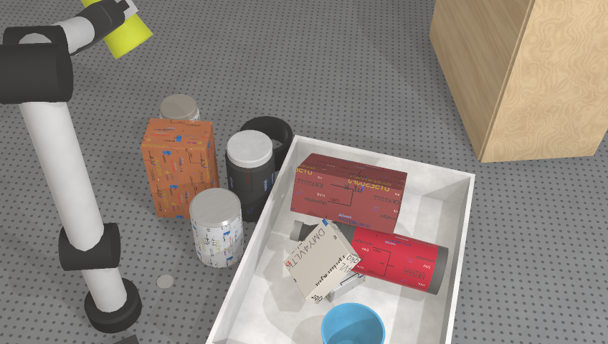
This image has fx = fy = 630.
Prompt: Can you tell how far the bottle @ (390, 256) is from the camera?
Response: Looks like 88.1 centimetres.

Prompt: In this picture, how far from the camera is the can @ (217, 227)?
Response: About 89.1 centimetres from the camera.

Prompt: Give the 3D distance separating the jar @ (250, 171) and the can @ (217, 227).
Response: Somewhere around 9.9 centimetres.

Prompt: How much more distant from the viewpoint is the surface at (501, 159) than the jar @ (250, 171)?
Response: The surface at (501, 159) is farther by 19.6 centimetres.

Prompt: Is the surface at (524, 165) more in the foreground than the box @ (178, 163)? Reply YES or NO.
Response: NO

Prompt: How far does the surface at (292, 175) lie from the point of view of this shot?
Response: That's 108.0 centimetres.

Prompt: What distance separates the surface at (373, 225) from the camera?
Response: 89.6 centimetres.

